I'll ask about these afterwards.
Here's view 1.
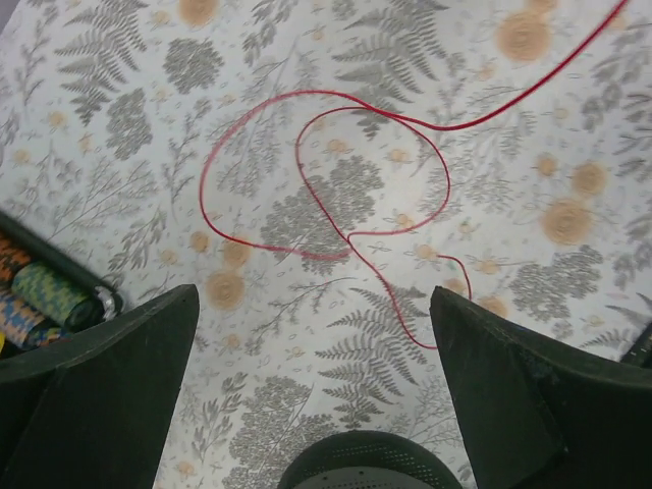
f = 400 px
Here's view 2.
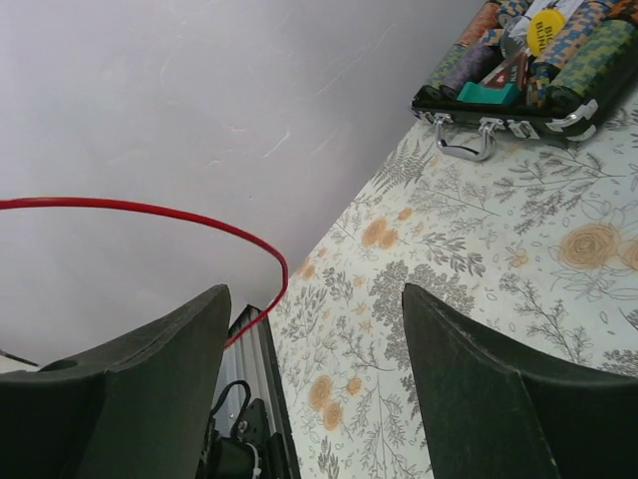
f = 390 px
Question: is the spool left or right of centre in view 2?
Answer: Right

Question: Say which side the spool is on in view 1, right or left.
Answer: Left

